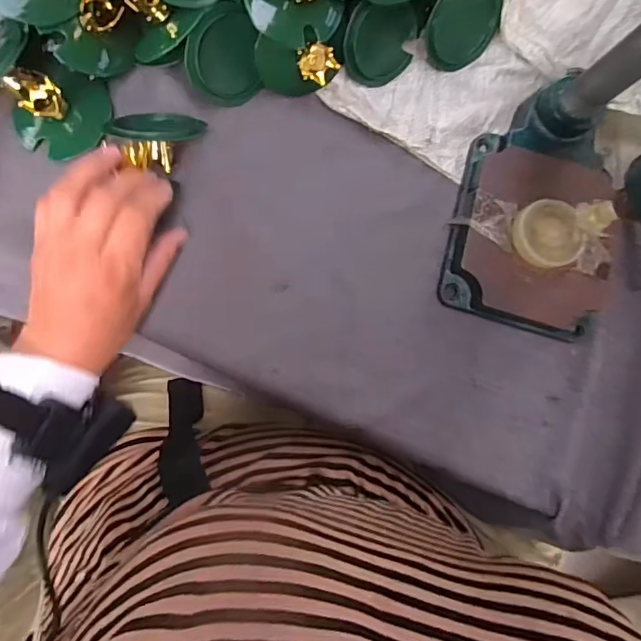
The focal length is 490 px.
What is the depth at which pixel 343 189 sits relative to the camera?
387 mm

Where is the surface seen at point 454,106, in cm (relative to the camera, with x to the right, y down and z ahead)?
(11.3, -18.3, 39.7)

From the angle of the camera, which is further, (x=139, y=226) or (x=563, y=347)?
(x=563, y=347)

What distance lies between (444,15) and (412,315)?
0.795 feet

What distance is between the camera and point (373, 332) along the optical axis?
0.397 m

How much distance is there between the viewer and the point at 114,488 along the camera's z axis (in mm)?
424

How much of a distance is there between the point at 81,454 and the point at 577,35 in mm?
502

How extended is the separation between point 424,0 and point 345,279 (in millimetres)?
238

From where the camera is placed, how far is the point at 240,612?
23.7 cm

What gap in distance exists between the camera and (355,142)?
15.26 inches

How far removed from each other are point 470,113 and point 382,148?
0.270 ft

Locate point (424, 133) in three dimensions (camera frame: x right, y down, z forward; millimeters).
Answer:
(87, -158, 394)

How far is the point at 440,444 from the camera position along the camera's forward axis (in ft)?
1.292

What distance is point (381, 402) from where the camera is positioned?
1.295ft

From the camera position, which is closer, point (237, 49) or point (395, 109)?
point (237, 49)

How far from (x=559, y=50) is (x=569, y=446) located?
318 mm

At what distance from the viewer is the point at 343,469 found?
0.407 m

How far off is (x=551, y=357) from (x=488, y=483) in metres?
0.108

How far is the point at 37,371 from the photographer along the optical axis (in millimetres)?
304

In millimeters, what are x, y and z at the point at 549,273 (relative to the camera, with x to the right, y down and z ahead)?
(173, -40, 383)

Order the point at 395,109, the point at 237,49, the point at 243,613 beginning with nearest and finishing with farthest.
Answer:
the point at 243,613 → the point at 237,49 → the point at 395,109

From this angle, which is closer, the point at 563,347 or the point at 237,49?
the point at 237,49

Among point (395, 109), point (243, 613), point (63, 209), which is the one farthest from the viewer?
point (395, 109)
